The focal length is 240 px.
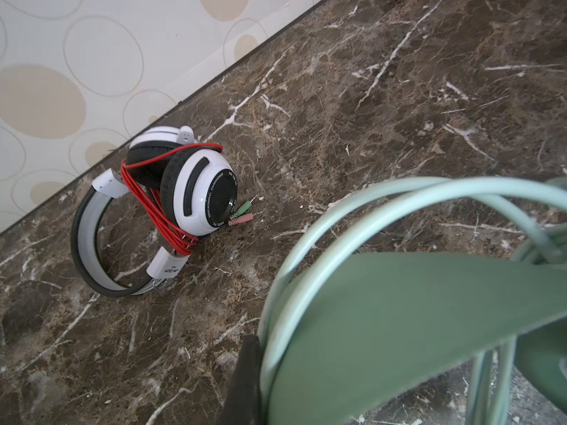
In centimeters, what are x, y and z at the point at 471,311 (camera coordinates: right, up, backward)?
(4.7, -2.3, -6.4)

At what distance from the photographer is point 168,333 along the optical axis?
0.275 meters

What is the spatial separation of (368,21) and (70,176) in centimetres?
59.2

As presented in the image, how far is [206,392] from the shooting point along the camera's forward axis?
24.9 cm

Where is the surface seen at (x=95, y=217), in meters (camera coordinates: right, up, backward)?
(-0.269, -0.007, -0.320)

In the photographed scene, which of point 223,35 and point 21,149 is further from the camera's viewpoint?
point 223,35

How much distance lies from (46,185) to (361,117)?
536 mm

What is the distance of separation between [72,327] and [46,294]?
0.071 meters

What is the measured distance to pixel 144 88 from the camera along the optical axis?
1.299 feet

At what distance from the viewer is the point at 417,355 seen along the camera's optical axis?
5.7 cm

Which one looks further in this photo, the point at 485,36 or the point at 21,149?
the point at 485,36

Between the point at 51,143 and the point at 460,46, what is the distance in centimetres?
65.6

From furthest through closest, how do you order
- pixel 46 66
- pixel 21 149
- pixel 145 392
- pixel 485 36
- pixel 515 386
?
pixel 485 36 → pixel 21 149 → pixel 46 66 → pixel 145 392 → pixel 515 386

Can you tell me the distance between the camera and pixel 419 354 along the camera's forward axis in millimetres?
57

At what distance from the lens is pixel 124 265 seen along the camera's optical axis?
0.314 meters

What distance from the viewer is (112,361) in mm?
270

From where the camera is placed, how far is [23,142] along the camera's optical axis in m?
0.332
